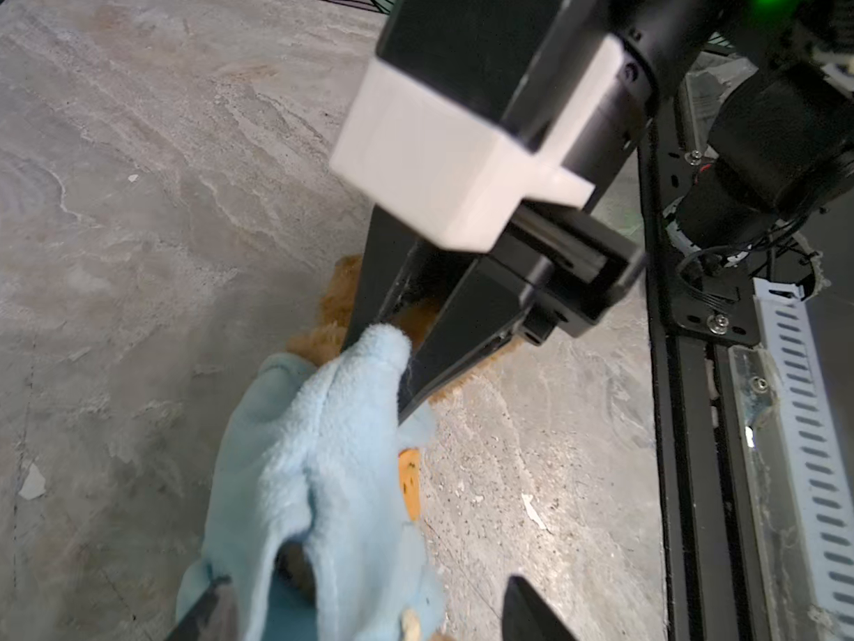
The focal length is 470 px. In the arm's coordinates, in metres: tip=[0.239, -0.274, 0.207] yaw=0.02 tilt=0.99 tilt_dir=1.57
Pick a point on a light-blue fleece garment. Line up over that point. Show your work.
Light-blue fleece garment: pixel (325, 474)
Going straight down, the gripper lands at: (362, 603)
Error right in the picture ≈ -0.010 m
Error up in the picture ≈ 0.028 m
Picture right, in the arm's axes = (cos(yaw), sin(yaw)) = (cos(0.02), sin(0.02)) = (1.000, 0.020)
Picture up, in the arm's axes = (-sin(yaw), cos(yaw)) = (-0.020, 1.000)
Move = error right × picture right + error up × picture up = -0.010 × (1.000, 0.020) + 0.028 × (-0.020, 1.000) = (-0.011, 0.028) m
Goal = tip + move = (0.239, -0.274) + (-0.011, 0.028) = (0.228, -0.246) m
Distance to move = √((-0.011)² + 0.028²) = 0.030 m
Lined up to begin with (within 0.02 m)? 0.030 ≥ 0.02, so no
